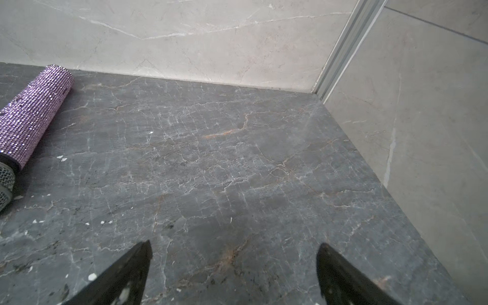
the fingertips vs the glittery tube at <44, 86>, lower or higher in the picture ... lower
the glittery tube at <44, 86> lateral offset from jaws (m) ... left: 0.262
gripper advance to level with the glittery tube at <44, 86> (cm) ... 19.5
